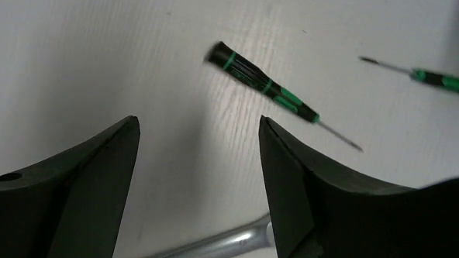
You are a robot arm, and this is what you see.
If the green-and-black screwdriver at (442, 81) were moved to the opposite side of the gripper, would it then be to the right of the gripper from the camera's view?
no

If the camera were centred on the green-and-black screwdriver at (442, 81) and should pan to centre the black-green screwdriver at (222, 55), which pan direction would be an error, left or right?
right

